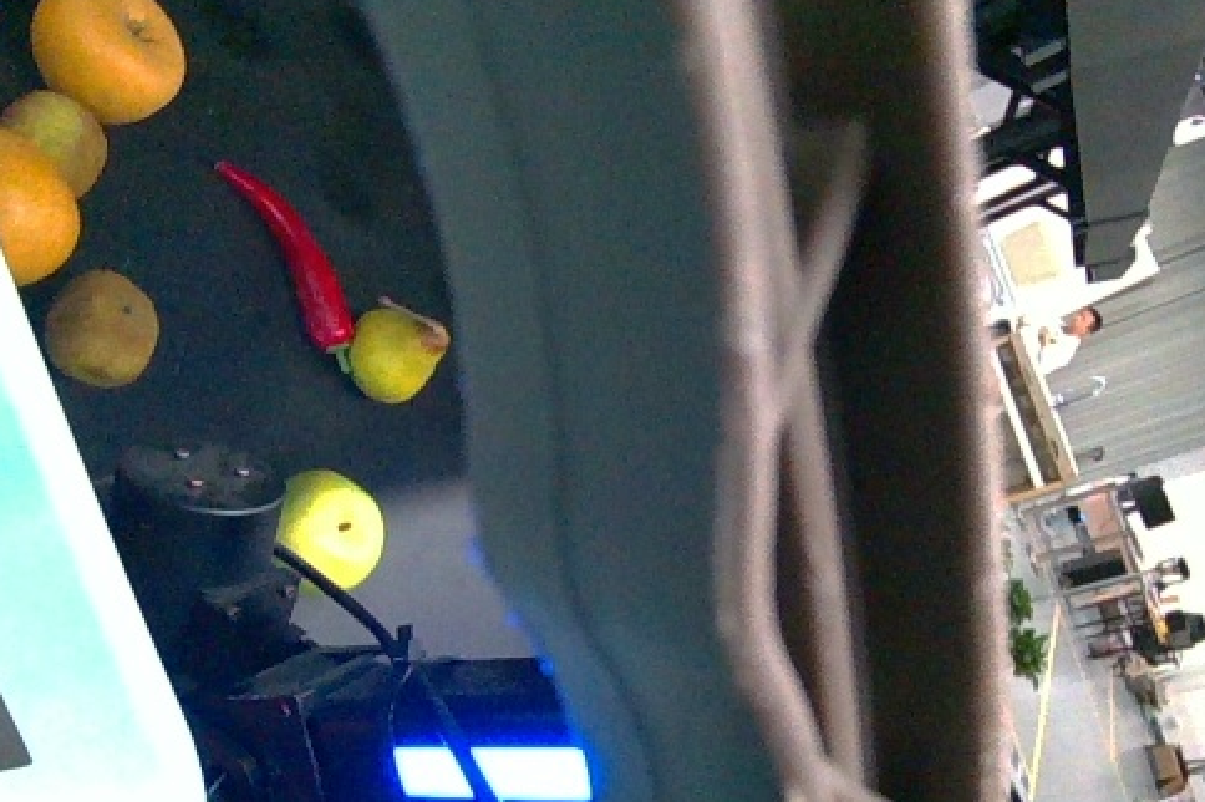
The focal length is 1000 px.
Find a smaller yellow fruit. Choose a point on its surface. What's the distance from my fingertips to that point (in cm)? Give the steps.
Where the fingertips would meet: at (717, 745), depth ≈ 10.2 cm
Smaller yellow fruit: at (103, 327), depth ≈ 52.0 cm
Ahead = object depth − fingertip depth = 52.0 − 10.2 = 41.8 cm
Right of the fingertips ≈ -28.7 cm
Down from the fingertips ≈ -13.2 cm
Straight-line distance = √(ahead² + right² + down²) = √(41.8² + (-28.7)² + (-13.2)²) = 52.4 cm
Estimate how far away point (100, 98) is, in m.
0.56
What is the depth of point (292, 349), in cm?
69.2
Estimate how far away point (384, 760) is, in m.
0.32
